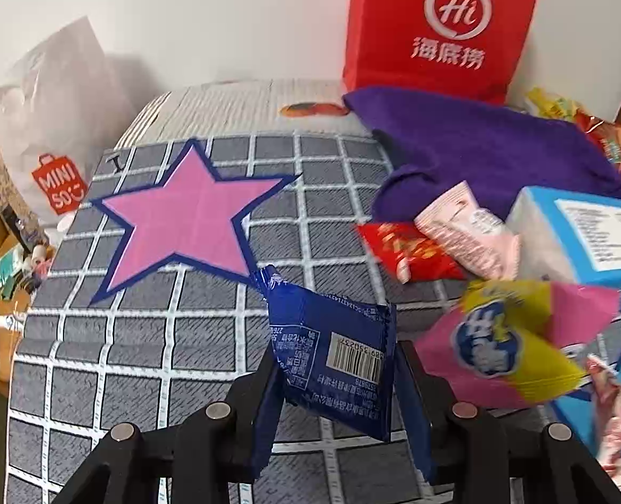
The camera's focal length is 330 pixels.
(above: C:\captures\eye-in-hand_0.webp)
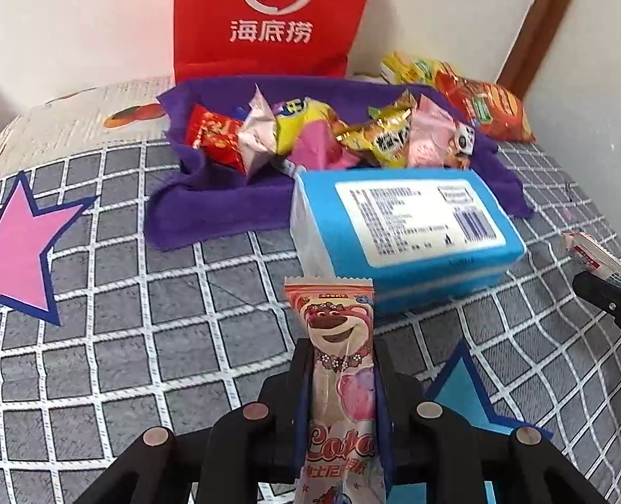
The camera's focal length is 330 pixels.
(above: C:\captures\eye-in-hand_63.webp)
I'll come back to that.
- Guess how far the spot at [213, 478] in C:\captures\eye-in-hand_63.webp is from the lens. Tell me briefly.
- It's 52 millimeters away.
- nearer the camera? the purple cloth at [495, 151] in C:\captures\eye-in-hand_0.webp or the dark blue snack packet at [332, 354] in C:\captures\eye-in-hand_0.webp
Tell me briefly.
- Going with the dark blue snack packet.
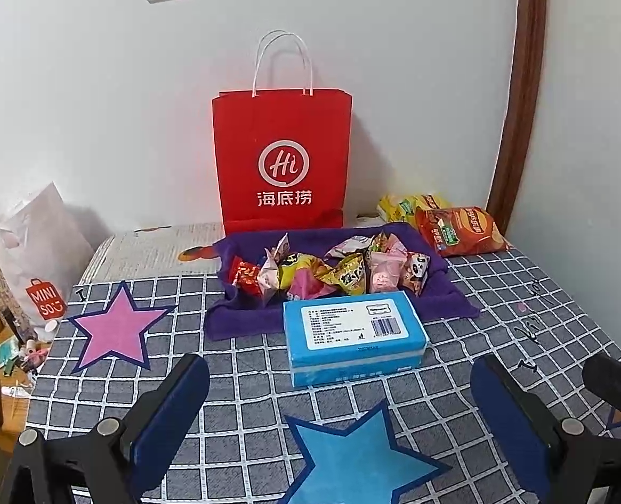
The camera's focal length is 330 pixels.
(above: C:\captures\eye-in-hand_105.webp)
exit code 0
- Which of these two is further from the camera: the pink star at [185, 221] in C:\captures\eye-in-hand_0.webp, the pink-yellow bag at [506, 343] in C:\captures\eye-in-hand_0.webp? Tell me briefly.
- Farther: the pink star
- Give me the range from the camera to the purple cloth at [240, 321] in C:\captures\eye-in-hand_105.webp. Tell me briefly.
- 404 millimeters.
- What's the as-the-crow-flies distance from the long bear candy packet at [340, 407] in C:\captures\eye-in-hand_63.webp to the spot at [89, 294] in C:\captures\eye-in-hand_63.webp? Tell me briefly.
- 193 millimeters or so.
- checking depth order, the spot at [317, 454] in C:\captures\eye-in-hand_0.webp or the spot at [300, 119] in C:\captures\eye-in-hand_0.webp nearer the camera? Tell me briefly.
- It's the spot at [317, 454] in C:\captures\eye-in-hand_0.webp.
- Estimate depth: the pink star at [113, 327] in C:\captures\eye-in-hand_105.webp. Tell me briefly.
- Roughly 411 millimeters.
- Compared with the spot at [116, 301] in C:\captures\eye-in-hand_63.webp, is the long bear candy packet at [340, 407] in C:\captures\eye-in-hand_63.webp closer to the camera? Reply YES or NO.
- YES.
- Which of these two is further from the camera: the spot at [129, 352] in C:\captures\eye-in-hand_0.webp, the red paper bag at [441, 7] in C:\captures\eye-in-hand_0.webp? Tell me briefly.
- Looks like the red paper bag at [441, 7] in C:\captures\eye-in-hand_0.webp.
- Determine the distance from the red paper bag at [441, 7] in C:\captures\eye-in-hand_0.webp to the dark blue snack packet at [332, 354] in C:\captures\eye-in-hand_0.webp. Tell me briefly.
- Close to 389 millimeters.
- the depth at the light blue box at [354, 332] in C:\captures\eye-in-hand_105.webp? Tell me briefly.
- 348 millimeters, roughly.
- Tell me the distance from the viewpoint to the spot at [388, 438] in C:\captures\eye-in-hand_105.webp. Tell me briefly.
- Estimated at 290 millimeters.
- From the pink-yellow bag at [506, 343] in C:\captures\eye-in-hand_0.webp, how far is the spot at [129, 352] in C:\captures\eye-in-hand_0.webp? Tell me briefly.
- roughly 198 millimeters
